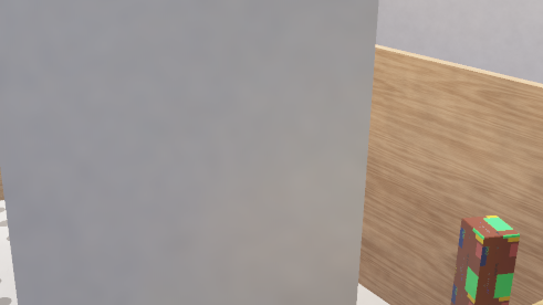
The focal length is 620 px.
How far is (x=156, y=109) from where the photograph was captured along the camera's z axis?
0.407m

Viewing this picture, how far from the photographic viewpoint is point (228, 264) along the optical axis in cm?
45.6

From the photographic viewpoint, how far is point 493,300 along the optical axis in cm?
65.7

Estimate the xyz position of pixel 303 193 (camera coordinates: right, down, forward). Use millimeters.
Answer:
(23, 29, 446)

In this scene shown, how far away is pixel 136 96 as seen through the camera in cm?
40.1

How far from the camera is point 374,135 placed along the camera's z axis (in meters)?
1.167

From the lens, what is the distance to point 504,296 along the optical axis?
0.659 m

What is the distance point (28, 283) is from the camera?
0.437 m

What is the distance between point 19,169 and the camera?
407 mm

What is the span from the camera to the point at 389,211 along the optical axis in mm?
1173
